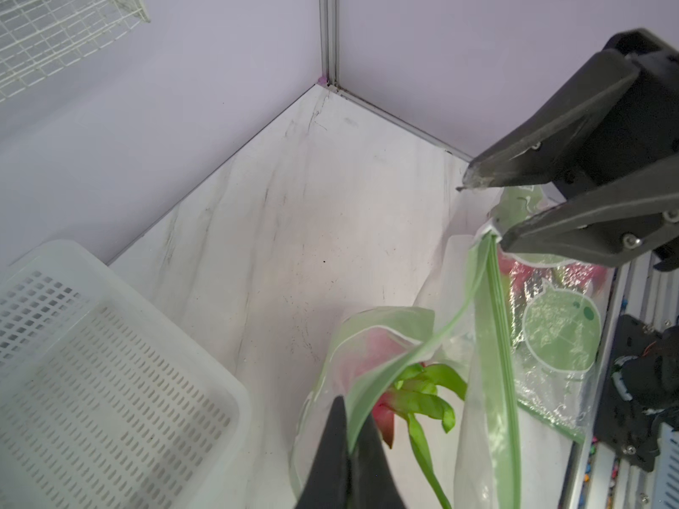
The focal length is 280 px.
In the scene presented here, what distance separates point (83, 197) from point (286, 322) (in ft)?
1.093

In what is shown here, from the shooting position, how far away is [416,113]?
658 mm

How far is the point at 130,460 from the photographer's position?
0.366 m

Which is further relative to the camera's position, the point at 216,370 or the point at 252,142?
the point at 252,142

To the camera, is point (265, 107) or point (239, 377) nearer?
point (239, 377)

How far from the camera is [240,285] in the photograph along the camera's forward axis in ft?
1.545

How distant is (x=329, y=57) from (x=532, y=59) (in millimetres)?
433

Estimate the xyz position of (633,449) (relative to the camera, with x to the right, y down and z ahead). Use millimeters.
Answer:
(392, 242, 364)

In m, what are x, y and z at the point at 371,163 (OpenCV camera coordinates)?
(0.066, -0.178, 0.589)

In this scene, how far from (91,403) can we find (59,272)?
0.165 meters

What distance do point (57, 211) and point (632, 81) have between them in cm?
58.9

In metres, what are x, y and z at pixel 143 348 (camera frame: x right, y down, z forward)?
(-0.277, 0.124, 0.421)

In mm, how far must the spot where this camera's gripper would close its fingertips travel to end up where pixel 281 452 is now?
345

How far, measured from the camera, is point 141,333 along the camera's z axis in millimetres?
431

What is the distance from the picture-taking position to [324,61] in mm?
691

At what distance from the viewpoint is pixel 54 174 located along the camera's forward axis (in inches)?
15.15

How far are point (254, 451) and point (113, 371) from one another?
220 mm

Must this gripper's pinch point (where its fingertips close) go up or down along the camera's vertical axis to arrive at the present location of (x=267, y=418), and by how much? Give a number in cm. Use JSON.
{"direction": "down", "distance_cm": 15.6}

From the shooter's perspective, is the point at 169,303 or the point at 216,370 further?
the point at 169,303

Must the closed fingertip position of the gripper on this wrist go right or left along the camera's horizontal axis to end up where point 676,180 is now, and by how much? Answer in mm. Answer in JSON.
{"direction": "right", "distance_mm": 125}

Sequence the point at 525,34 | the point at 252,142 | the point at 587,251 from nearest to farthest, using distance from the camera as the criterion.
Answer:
the point at 587,251, the point at 525,34, the point at 252,142

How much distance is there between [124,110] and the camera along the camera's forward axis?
410 millimetres

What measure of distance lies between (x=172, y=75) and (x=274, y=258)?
298 millimetres

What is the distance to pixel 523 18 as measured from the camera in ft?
1.418

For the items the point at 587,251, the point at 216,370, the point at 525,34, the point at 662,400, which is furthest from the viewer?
the point at 525,34

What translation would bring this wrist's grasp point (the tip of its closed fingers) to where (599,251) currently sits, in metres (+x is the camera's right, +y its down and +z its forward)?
(0.127, -0.051, 0.042)

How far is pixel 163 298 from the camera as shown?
46.0cm
